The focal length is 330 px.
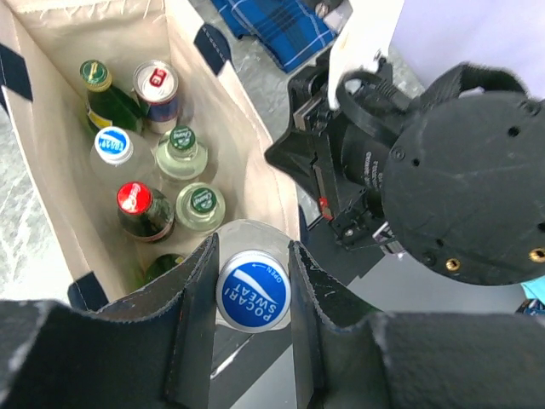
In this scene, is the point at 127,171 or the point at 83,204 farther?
the point at 127,171

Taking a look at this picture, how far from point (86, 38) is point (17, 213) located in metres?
0.273

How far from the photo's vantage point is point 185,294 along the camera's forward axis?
0.279ft

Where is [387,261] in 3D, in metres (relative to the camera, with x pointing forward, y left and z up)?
(0.596, -0.207, -0.098)

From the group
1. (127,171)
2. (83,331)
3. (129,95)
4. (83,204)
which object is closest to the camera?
(83,331)

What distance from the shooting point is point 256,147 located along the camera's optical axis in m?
0.316

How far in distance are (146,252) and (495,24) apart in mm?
662

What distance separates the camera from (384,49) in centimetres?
19.0

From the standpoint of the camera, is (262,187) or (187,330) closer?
(187,330)

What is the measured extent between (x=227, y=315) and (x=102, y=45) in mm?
349

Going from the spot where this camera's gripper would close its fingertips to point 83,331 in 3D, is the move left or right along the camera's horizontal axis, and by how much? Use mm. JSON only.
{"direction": "left", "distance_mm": 18}

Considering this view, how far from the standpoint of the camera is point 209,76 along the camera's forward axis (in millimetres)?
338

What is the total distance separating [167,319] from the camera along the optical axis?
0.216 ft

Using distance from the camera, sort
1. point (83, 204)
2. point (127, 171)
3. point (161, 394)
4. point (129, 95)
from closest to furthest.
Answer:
point (161, 394), point (83, 204), point (127, 171), point (129, 95)

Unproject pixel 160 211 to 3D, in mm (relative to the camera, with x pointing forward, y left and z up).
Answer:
(339, 113, -5)

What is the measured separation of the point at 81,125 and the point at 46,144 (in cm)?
13.8

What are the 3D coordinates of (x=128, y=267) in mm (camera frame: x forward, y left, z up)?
(399, 172, -73)

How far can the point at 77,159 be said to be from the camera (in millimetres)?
332

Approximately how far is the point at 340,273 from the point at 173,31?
43.1 cm

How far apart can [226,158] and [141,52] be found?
155mm

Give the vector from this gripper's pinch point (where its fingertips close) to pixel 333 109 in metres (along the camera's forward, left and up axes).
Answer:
(0.027, -0.039, 0.069)

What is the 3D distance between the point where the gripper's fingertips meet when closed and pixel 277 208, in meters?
0.155

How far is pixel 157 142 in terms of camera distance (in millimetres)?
513

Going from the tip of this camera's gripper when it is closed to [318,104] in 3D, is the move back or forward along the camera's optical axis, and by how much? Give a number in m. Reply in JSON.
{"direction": "forward", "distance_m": 0.028}

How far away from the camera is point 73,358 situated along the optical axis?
0.040m

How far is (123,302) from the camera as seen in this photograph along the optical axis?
0.255ft
